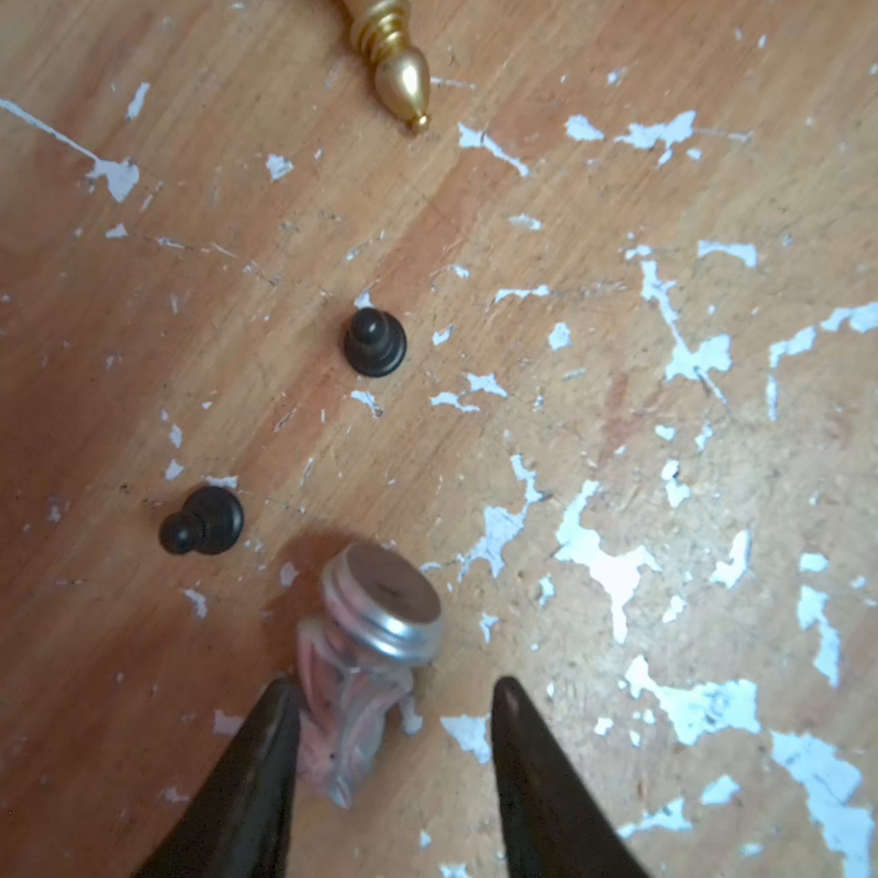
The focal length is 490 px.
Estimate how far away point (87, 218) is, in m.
0.132
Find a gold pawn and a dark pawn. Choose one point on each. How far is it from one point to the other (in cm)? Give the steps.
Gold pawn: pixel (380, 36), depth ≈ 11.9 cm
Dark pawn: pixel (204, 527), depth ≈ 11.7 cm
Gap in the image plane ≈ 11.8 cm
Depth gap = 11.9 - 11.7 = 0.2 cm
Distance = √(gap in the image plane² + depth gap²) = √(11.8² + 0.2²) = 11.8 cm
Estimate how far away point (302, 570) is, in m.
0.124
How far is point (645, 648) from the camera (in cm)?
11.8
